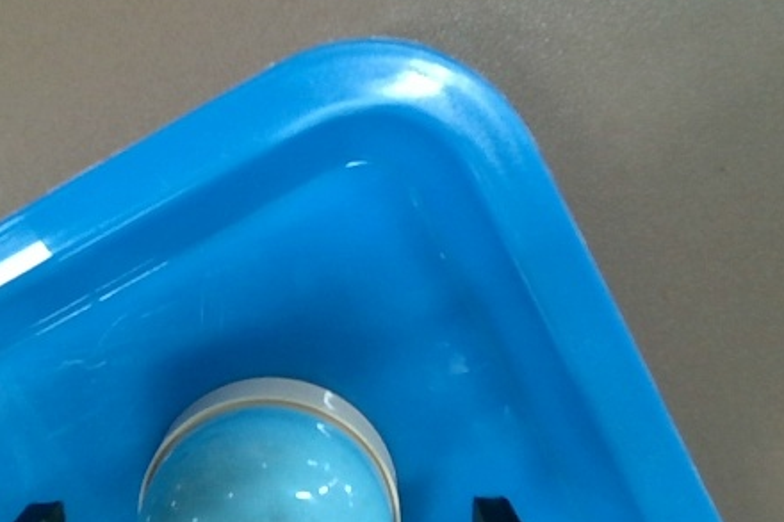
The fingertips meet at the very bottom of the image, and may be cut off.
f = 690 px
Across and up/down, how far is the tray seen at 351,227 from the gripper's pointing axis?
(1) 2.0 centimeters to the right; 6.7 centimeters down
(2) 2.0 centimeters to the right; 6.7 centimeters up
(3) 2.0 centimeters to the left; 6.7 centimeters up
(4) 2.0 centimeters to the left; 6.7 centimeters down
2

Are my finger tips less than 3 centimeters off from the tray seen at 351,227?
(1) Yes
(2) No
2

